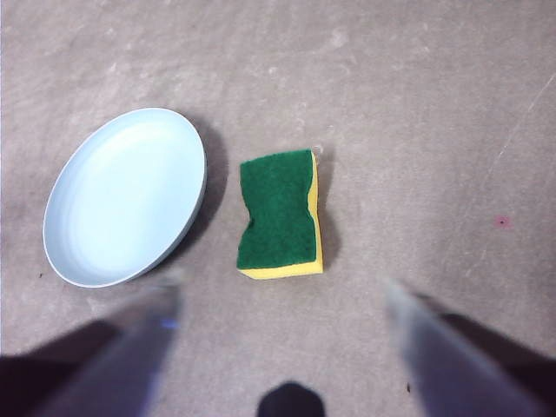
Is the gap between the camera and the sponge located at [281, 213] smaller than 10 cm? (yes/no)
no
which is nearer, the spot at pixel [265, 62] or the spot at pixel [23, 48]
The spot at pixel [265, 62] is nearer.
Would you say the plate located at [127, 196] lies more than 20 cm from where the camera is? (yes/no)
yes
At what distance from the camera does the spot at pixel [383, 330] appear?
It's roughly 28.1 cm from the lens.
